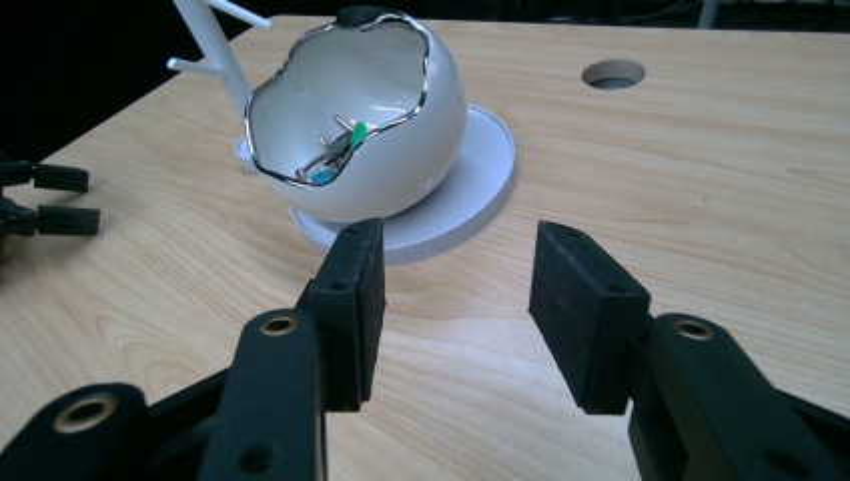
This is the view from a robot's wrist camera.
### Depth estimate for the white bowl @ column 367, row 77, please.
308 mm

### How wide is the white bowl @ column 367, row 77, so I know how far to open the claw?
119 mm

